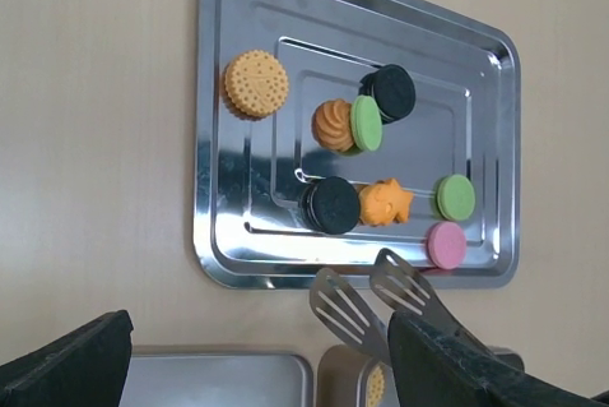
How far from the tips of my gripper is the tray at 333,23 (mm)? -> 342 mm
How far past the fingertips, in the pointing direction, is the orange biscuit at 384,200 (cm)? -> 22.4 cm
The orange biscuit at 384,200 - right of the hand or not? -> Yes
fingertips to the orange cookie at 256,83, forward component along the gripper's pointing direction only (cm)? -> 24.9 cm
